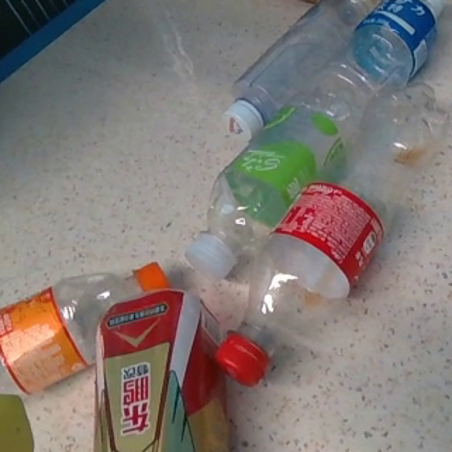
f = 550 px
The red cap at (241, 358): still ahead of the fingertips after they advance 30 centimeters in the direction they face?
No.
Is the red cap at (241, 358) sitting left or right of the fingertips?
Looks like left.
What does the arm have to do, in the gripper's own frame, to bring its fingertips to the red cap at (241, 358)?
Go 3.0 centimeters left, 13.4 centimeters down and 17.2 centimeters forward.
